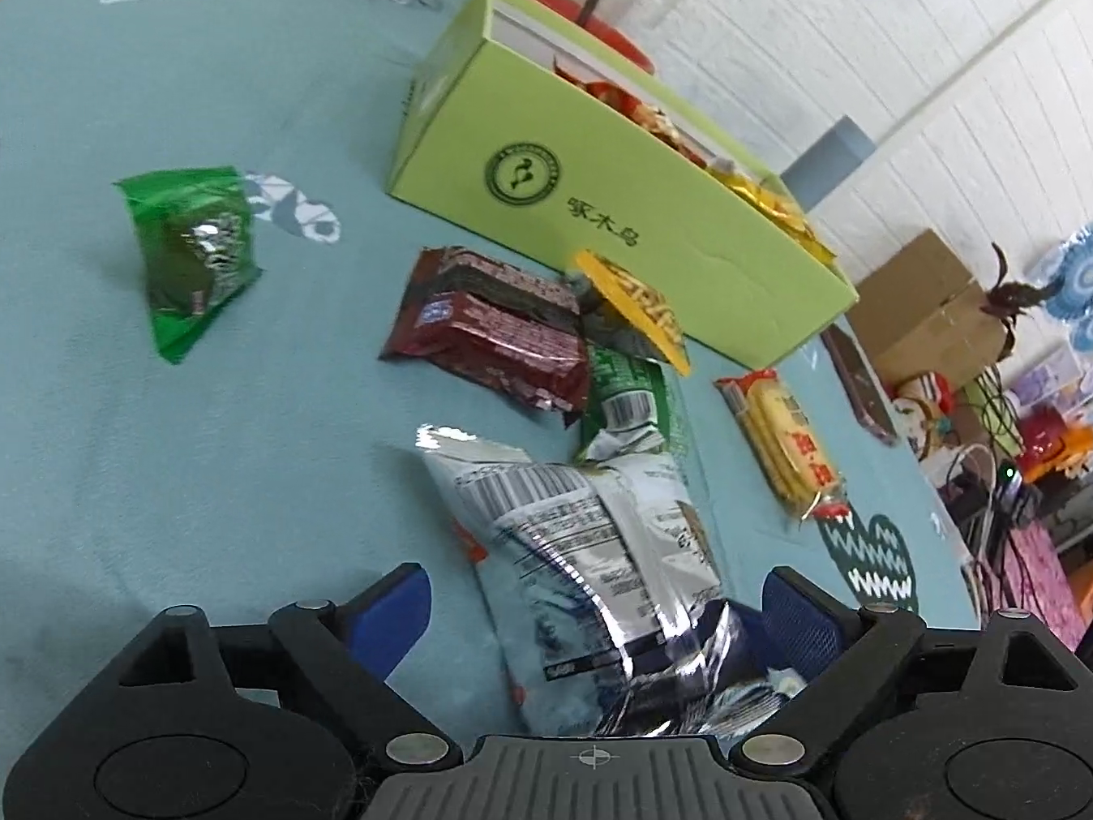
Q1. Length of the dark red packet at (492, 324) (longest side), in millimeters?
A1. 77 millimeters

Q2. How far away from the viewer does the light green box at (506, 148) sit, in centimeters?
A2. 25 centimeters

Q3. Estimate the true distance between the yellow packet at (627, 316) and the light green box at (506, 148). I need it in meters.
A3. 0.10 meters

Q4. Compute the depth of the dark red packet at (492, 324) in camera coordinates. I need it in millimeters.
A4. 217 millimeters

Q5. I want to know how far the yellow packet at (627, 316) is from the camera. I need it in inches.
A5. 10 inches

